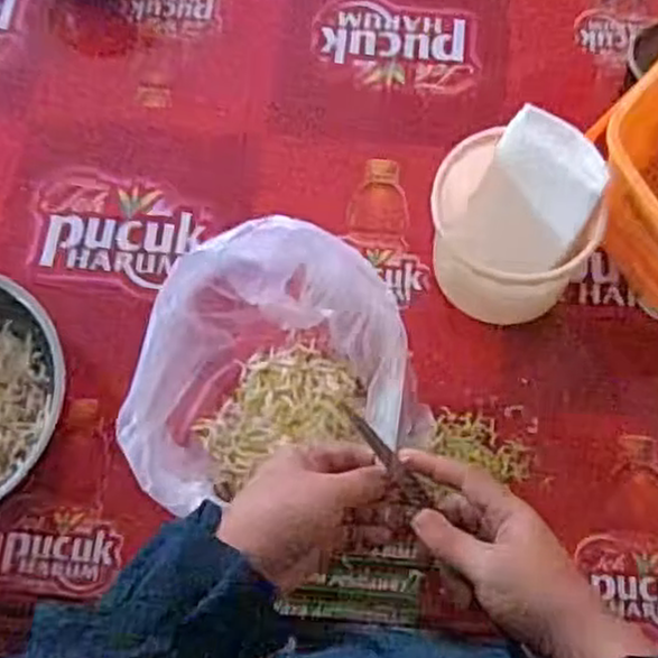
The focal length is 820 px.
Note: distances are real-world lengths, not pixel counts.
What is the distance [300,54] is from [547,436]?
0.423m

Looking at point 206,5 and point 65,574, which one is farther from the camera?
point 206,5

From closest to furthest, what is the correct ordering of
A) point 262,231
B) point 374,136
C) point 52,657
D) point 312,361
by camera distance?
1. point 52,657
2. point 262,231
3. point 312,361
4. point 374,136

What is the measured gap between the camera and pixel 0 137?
77.6 centimetres

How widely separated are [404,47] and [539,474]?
1.368ft

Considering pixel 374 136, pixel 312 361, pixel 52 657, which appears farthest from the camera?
pixel 374 136

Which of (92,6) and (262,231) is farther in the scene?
(92,6)

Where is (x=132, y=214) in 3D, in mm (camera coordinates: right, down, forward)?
(-168, -99, 726)

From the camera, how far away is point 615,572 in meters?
0.591

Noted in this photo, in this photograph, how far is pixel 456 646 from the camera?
43.1 cm

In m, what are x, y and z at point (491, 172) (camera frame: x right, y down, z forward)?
(0.125, -0.120, 0.622)

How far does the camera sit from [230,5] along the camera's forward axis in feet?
2.621

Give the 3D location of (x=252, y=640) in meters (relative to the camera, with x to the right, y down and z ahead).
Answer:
(-0.037, 0.155, 0.414)

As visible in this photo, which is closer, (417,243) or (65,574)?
(65,574)

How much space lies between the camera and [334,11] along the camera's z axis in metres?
0.788

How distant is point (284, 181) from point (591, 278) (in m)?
0.279

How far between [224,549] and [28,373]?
0.302 m

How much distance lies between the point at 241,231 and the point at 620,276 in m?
0.317

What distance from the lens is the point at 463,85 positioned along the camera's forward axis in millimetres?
749

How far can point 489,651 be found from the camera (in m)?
0.427

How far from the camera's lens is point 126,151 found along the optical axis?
762 mm

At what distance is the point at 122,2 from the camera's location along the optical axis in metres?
0.807

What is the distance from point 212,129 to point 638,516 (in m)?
0.495
